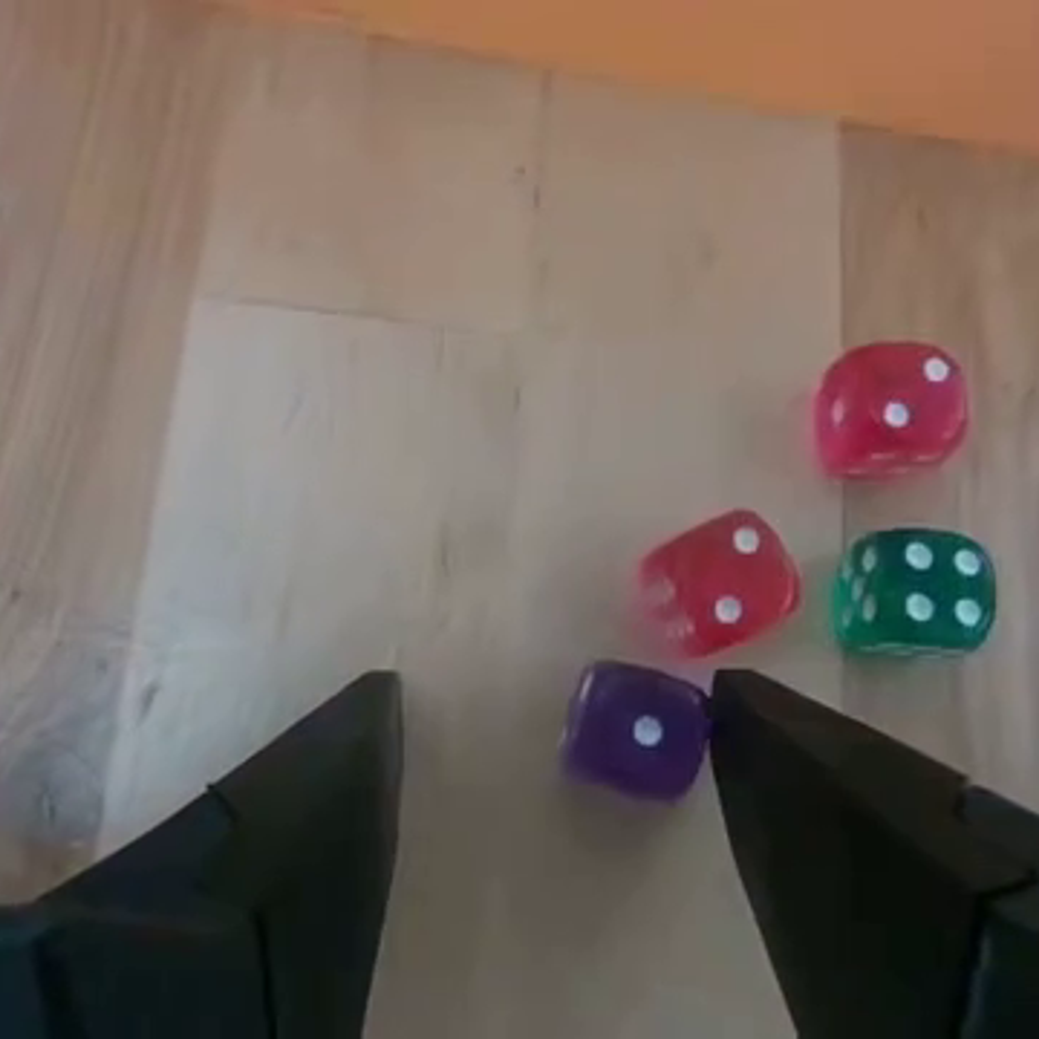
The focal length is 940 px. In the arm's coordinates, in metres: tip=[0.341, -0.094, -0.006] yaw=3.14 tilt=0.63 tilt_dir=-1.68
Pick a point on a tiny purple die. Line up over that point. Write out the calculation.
Tiny purple die: pixel (636, 731)
Where the gripper would land: (568, 693)
Error right in the image: about 0.007 m
Error up in the image: about -0.005 m
Image right, in the arm's axes = (cos(yaw), sin(yaw)) = (cos(3.14), sin(3.14)) = (-1.000, 0.002)
Image up, in the arm's axes = (-sin(yaw), cos(yaw)) = (-0.002, -1.000)
Move = error right * image right + error up * image up = 0.007 * (-1.000, 0.002) + (-0.005) * (-0.002, -1.000) = (-0.007, 0.005) m
New position = tip + move = (0.341, -0.094) + (-0.007, 0.005) = (0.334, -0.089) m
Distance to move = sqrt((-0.007)^2 + 0.005^2) = 0.009 m
Lined up before moving (within 0.02 m)? 0.009 < 0.02, so yes
